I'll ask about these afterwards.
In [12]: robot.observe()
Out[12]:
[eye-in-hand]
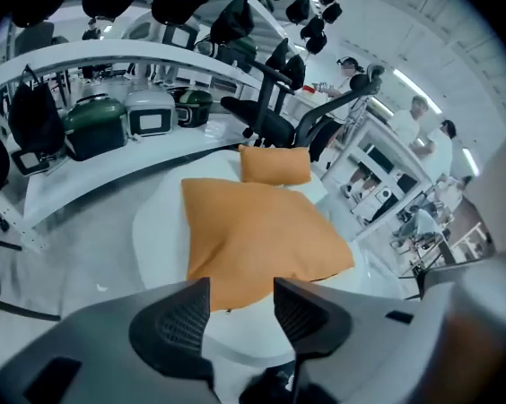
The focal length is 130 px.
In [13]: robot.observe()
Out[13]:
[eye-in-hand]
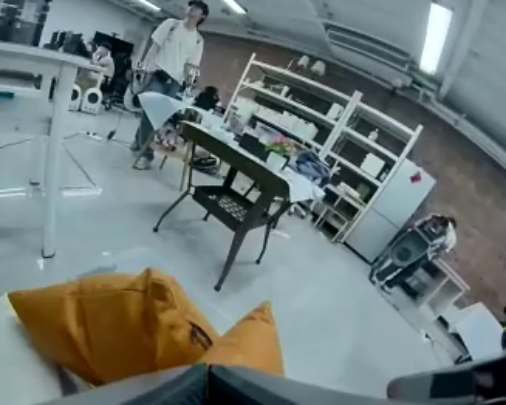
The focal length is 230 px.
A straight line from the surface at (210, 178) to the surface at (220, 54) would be 146.7 inches long.
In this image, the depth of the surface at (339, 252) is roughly 119.5 inches.
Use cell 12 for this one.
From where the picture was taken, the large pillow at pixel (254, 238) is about 10.0 inches away.
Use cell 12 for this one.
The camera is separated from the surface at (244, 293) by 8.1 inches.
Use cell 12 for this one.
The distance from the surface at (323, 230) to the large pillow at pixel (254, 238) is 8.1 inches.
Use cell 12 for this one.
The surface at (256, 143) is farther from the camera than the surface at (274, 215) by 27.4 inches.
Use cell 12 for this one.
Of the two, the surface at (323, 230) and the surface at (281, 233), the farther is the surface at (323, 230).
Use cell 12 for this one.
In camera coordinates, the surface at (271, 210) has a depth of 12.0 inches.
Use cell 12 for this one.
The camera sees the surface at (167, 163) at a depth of 31.2 inches.
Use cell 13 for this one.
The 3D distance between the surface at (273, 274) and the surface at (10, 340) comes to 60.2 inches.
